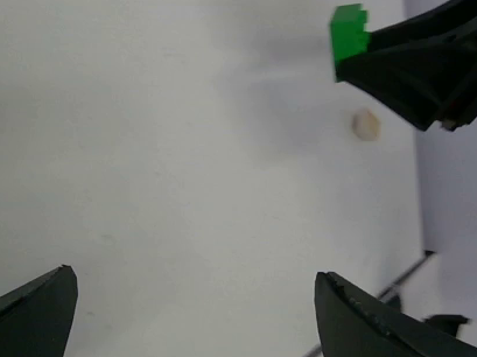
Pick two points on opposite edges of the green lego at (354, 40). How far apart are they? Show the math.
Real size ≈ 2.6 cm
Opposite edges: (333, 43), (369, 39)
Size in pixels = √((369 − 333)² + (43 − 39)²) = 36 px
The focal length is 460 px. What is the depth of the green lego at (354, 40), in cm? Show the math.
Depth = focal length × real size / size in pixels = 460 × 2.6 / 36 = 33.2 cm
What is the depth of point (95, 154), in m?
0.374
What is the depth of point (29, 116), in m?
0.335
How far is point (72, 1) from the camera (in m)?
0.356
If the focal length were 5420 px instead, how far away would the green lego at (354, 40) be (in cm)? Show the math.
Depth = focal length × real size / size in pixels = 5420 × 2.6 / 36 = 391.4 cm
